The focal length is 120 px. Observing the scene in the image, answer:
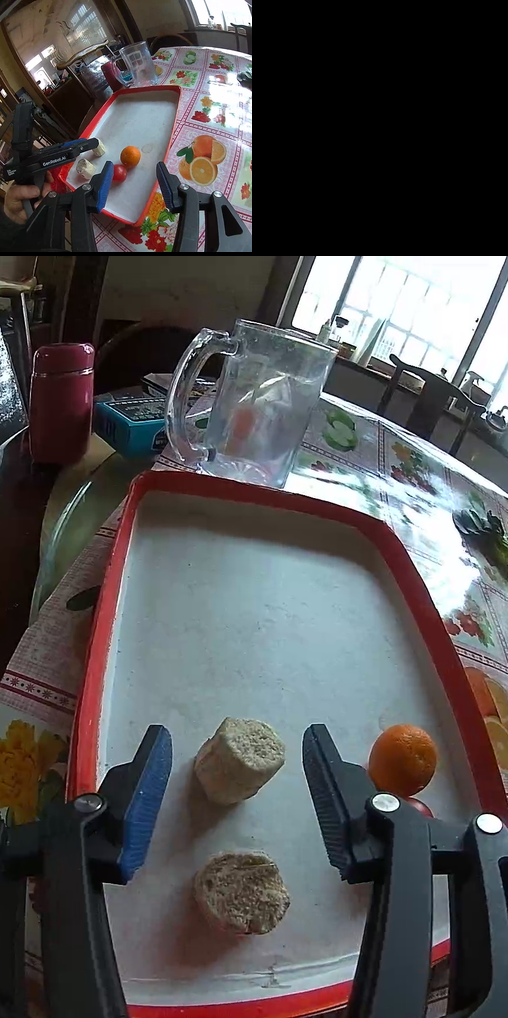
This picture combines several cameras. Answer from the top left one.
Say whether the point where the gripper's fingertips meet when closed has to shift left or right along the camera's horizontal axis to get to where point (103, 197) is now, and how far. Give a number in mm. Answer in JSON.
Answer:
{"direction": "left", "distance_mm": 27}

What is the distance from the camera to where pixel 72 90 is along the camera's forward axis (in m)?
1.054

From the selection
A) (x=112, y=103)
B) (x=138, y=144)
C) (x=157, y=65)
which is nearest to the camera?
(x=138, y=144)

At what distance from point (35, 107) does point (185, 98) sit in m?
1.245

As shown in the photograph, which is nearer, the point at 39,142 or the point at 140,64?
the point at 140,64

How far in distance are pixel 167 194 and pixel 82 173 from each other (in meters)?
0.178

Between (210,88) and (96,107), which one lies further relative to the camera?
(96,107)

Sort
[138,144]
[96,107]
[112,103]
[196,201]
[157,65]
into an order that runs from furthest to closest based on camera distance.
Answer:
[96,107] > [157,65] > [112,103] > [138,144] > [196,201]

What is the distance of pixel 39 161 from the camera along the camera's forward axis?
0.121 metres

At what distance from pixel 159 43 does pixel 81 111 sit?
1.453 meters

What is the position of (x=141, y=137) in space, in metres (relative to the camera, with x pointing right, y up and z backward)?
(0.031, -0.024, -0.238)

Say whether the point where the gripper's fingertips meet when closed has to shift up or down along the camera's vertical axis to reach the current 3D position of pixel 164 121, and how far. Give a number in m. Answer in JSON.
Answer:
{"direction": "up", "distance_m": 0.053}

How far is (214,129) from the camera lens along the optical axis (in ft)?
0.585

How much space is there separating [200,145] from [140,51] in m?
0.272

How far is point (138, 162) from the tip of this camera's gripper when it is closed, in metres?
0.078

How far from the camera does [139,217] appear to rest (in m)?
0.112

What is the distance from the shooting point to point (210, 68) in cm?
29.0

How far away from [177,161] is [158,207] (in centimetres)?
7.9

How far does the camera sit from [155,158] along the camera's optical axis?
7.60 inches

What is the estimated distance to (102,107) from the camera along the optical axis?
13.20 inches

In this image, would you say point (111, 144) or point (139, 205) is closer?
point (139, 205)

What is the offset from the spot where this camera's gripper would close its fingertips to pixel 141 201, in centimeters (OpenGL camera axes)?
(1.2, -6.8, -2.4)

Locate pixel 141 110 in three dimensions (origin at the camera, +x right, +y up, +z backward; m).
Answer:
(0.039, 0.039, -0.296)

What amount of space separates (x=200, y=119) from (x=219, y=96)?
10.0 centimetres

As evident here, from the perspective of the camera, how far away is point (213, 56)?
0.971 ft

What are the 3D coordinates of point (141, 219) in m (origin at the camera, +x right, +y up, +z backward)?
(0.018, -0.115, -0.113)

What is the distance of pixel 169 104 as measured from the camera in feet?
0.883
